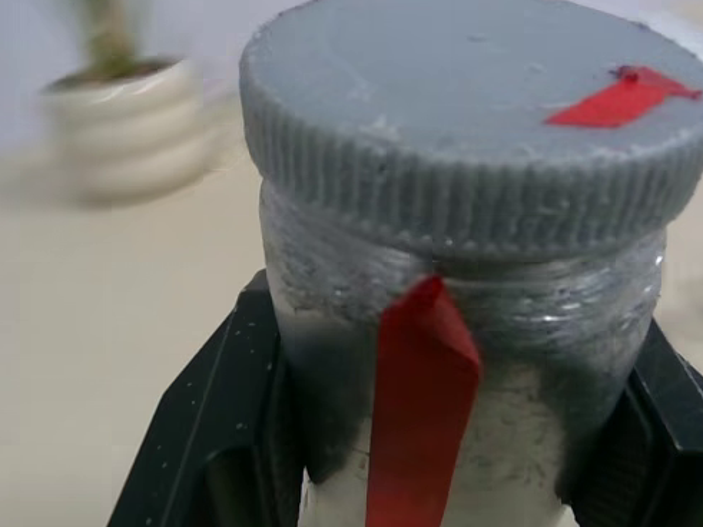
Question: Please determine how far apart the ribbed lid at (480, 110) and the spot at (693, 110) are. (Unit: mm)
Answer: About 22 millimeters.

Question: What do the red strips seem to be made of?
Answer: tape

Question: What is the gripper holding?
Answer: a clear jar with a grey lid

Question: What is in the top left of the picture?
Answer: a potted plant

